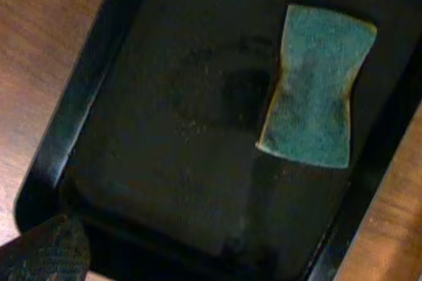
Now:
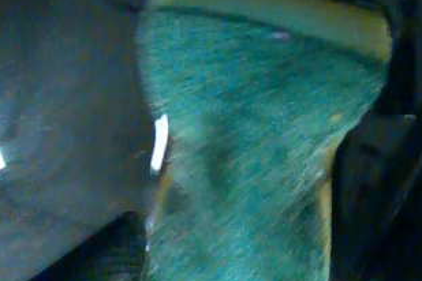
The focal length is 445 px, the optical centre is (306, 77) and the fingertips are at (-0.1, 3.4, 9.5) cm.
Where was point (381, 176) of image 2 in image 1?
[375, 111]
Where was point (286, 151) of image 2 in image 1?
[336, 71]
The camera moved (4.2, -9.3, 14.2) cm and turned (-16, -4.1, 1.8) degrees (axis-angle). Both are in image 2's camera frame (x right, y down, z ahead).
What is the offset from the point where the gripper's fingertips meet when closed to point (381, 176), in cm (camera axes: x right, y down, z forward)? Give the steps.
In image 1: (375, 111)
Lens distortion: small
Without the rotation = (375, 111) rotated by (16, 4.1, -1.8) degrees = (409, -18)
Shift in y = -18 − 176 = -194 px
Pixels from centre = -18 − 77 = -95 px
Depth = (focal length × move down − pixels from centre × move ahead) ÷ shift = (445 × (-9.3) − (-95) × 14.2) ÷ (-194) = (-4138.5 − (-1349)) ÷ (-194) = -2789.5 ÷ (-194) = 14.4 cm
Right of the camera = (x − centre x) × depth ÷ focal length = (381 − 306) × 14.4 ÷ 445 = 2.4 cm
Down from the camera = (y − centre y) × depth ÷ focal length = (176 − 77) × 14.4 ÷ 445 = 3.2 cm
From the fingertips = (right, down, depth) − fingertips = (2.4, 3.2, 14.4) − (-0.1, 3.4, 9.5) = (2.5, -0.2, 4.9) cm
Between the fingers? no
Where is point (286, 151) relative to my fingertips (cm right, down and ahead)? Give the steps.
In image 1: (336, 71)
Lens distortion: small
Without the rotation = (336, 71) rotated by (16, 4.1, -1.8) degrees = (368, -59)
Shift in y = -59 − 151 = -210 px
Pixels from centre = -59 − 77 = -136 px
Depth = (focal length × move down − pixels from centre × move ahead) ÷ shift = (445 × (-9.3) − (-136) × 14.2) ÷ (-210) = (-4138.5 − (-1931.2)) ÷ (-210) = -2207.3 ÷ (-210) = 10.5 cm
Right of the camera = (x − centre x) × depth ÷ focal length = (286 − 306) × 10.5 ÷ 445 = -0.5 cm
Down from the camera = (y − centre y) × depth ÷ focal length = (151 − 77) × 10.5 ÷ 445 = 1.7 cm
From the fingertips = (right, down, depth) − fingertips = (-0.5, 1.7, 10.5) − (-0.1, 3.4, 9.5) = (-0.4, -1.7, 1.0) cm
Between the fingers? no
